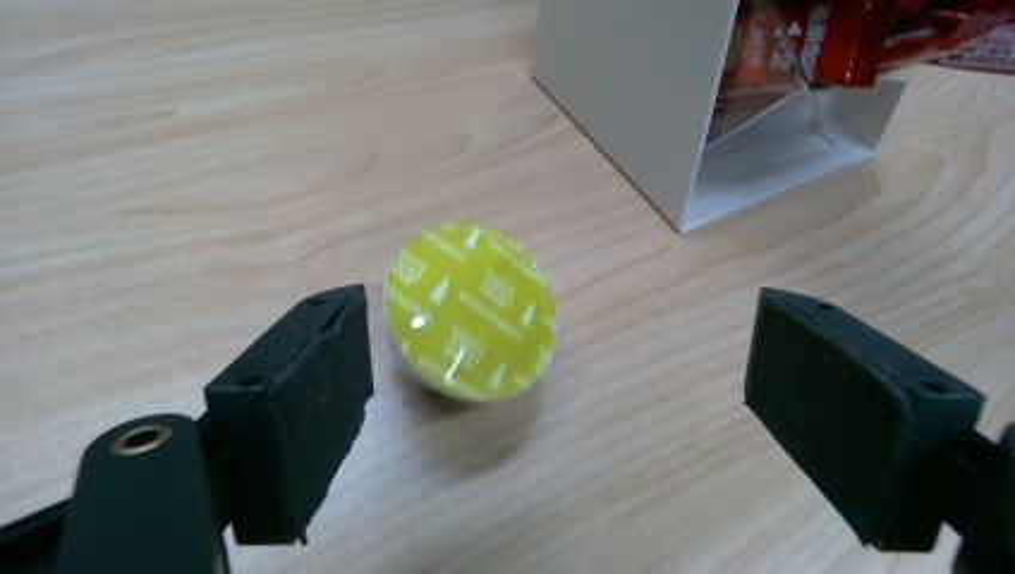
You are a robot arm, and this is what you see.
Q1. Estimate where the yellow-lidded coffee capsule is relative to the camera in 3D, returning x, y, z in meters with axes x right, y down, z forward.
A1. (-0.011, 0.005, 0.148)

